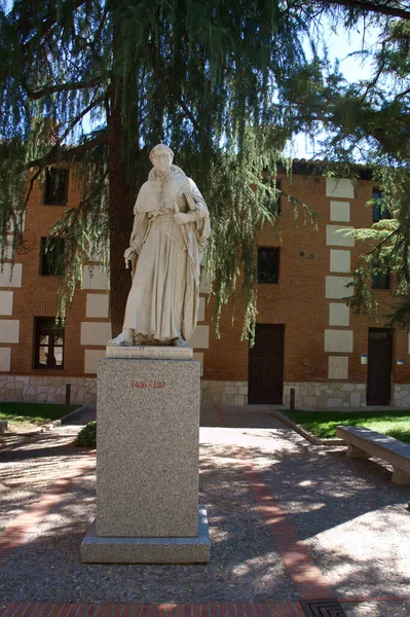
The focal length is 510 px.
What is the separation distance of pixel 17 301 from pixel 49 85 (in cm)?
1002

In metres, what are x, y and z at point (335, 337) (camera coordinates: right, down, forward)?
(4.35, 0.98, 17.05)

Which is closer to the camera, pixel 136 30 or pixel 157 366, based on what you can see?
pixel 157 366

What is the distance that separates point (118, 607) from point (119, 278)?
603cm

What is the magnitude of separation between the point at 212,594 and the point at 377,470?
483 cm

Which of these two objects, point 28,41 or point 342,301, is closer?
point 28,41

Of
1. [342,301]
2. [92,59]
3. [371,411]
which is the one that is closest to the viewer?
[92,59]

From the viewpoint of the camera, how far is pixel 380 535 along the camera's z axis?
185 inches

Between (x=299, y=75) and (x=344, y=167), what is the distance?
221cm

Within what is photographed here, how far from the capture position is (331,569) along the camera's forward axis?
3.89m

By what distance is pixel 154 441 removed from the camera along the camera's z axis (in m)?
3.99

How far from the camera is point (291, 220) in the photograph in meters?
17.1

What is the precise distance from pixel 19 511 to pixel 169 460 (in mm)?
2192

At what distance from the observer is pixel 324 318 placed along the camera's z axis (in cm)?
1708

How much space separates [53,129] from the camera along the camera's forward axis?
874cm

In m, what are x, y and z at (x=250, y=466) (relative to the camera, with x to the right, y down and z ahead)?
(0.68, 2.37, 7.70)

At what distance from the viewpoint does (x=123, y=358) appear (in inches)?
161

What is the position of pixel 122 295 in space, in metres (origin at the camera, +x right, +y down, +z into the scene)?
(-1.39, -0.22, 8.68)

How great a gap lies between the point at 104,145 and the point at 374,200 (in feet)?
18.8

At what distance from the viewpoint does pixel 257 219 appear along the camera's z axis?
955cm

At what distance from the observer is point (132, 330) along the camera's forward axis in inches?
171

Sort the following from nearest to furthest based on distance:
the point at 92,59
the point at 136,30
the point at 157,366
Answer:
the point at 157,366
the point at 136,30
the point at 92,59
